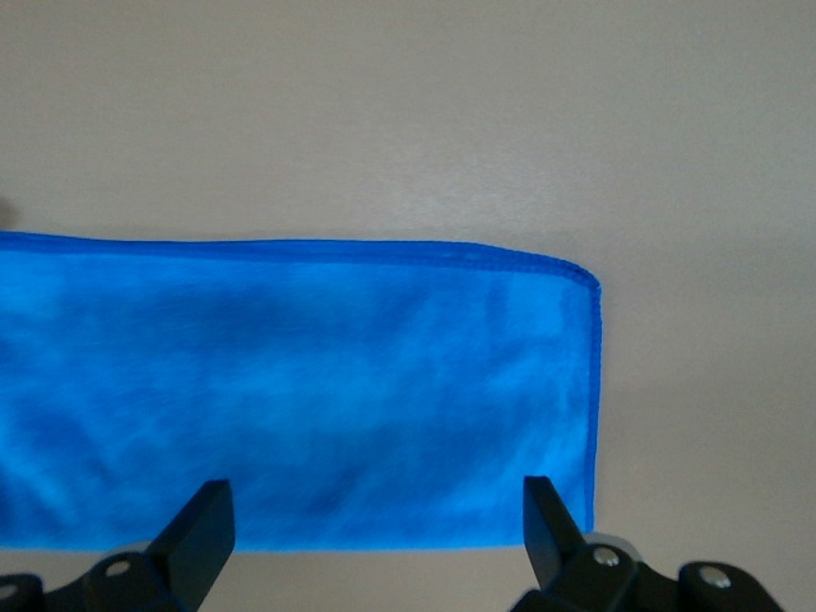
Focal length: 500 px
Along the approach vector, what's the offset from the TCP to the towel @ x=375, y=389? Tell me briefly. Approx. 7.4 centimetres.
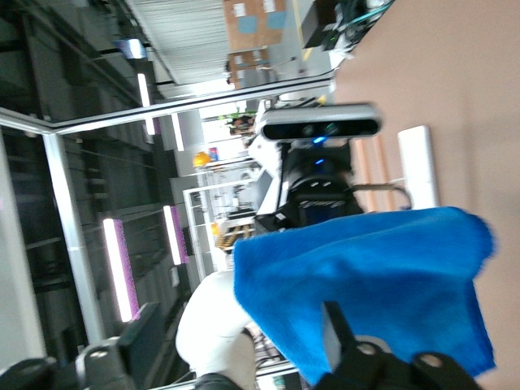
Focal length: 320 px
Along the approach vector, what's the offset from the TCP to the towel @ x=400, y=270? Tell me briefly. Approx. 0.8 centimetres.
